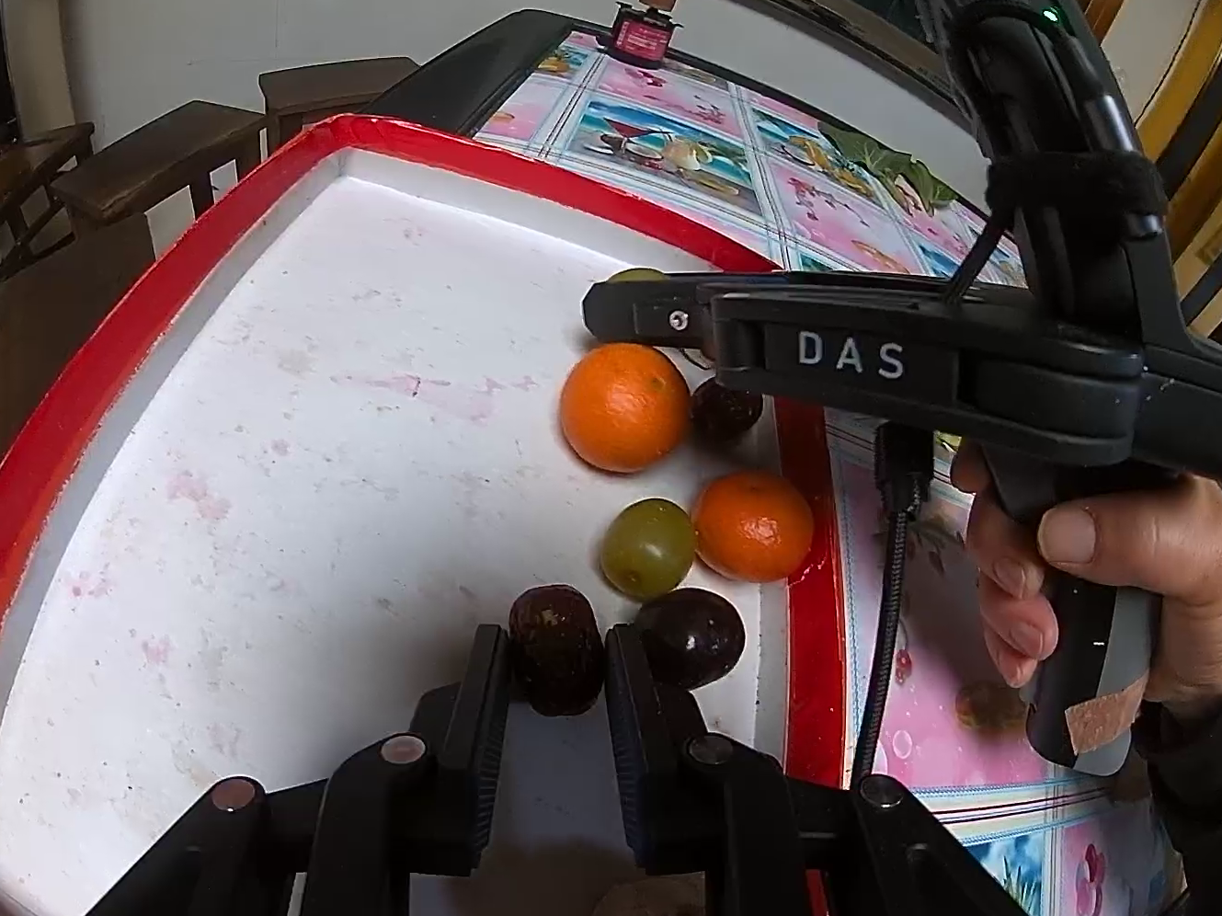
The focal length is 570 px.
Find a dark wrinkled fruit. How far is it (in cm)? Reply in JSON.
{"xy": [553, 661], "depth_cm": 11.6}
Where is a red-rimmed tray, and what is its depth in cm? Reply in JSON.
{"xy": [125, 332], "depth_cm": 11.8}
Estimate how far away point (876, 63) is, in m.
0.856
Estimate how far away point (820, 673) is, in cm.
13.0
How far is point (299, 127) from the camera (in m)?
0.879
